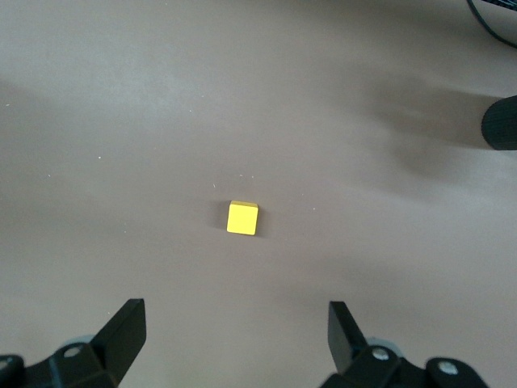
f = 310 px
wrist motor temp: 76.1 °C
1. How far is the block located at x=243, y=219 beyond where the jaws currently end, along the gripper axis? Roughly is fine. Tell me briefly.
Approx. 15 inches.
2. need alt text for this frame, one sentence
Wrist camera view of a small yellow block on a grey surface, with two black gripper fingers at the bottom edge.
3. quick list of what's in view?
yellow block, dark cylinder, black cable, gripper fingers
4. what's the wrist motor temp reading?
76.1 °C
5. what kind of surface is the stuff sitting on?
It's a plain, smooth grey surface with a few small specks.
